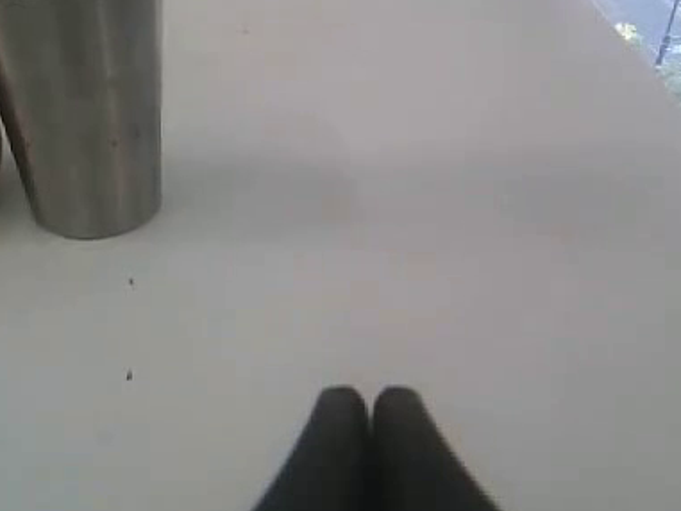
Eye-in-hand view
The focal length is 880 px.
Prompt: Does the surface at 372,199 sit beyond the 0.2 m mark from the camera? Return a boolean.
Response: true

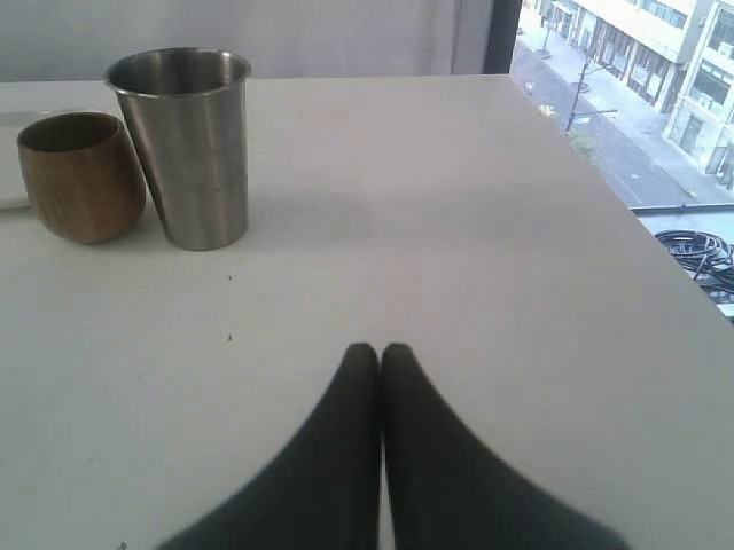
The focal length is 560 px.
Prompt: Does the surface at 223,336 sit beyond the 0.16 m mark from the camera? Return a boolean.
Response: true

